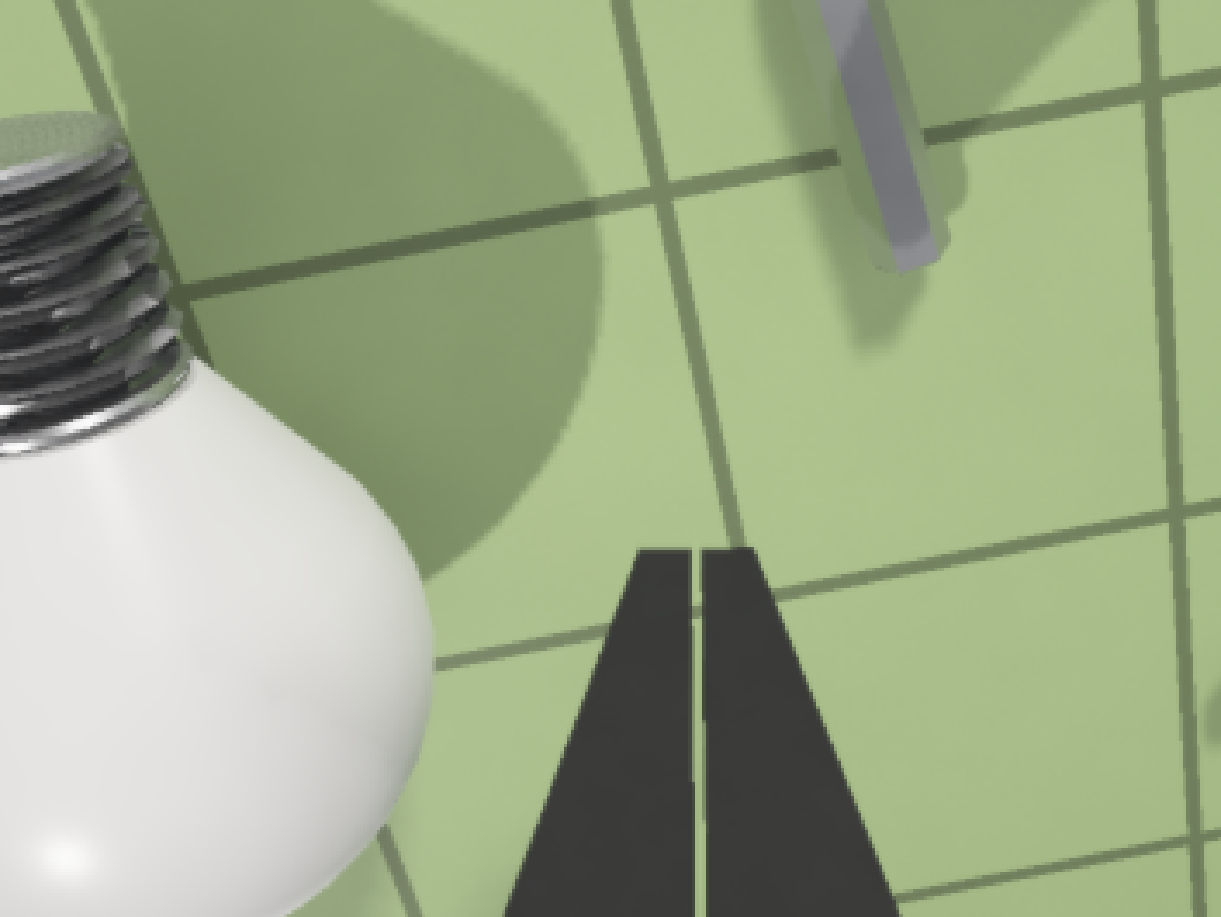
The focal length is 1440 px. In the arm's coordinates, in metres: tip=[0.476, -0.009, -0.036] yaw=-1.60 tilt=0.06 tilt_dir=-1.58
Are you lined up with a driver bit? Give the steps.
Driver bit: pixel (863, 84)
Where the gripper would land: (672, 407)
Error right in the picture ≈ 0.021 m
Error up in the picture ≈ 0.043 m
Picture right, in the arm's axes = (cos(yaw), sin(yaw)) = (cos(-1.60), sin(-1.60)) = (-0.029, -1.000)
Picture up, in the arm's axes = (-sin(yaw), cos(yaw)) = (1.000, -0.029)
Move = error right × picture right + error up × picture up = 0.021 × (-0.029, -1.000) + 0.043 × (1.000, -0.029) = (0.042, -0.022) m
New position = tip + move = (0.476, -0.009) + (0.042, -0.022) = (0.518, -0.031) m
Distance to move = √(0.042² + (-0.022)²) = 0.047 m
Lined up (within 0.02 m)? 0.047 ≥ 0.02, so no
